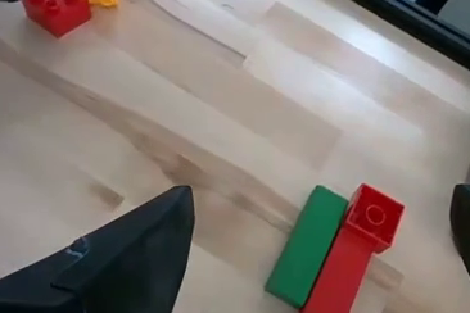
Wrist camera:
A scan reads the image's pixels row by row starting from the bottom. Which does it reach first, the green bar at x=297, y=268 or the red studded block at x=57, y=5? the green bar
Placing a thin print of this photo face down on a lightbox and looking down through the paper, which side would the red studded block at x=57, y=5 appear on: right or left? right
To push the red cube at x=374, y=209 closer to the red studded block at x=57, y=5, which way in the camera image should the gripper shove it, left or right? left
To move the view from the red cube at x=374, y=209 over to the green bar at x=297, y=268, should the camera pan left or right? left
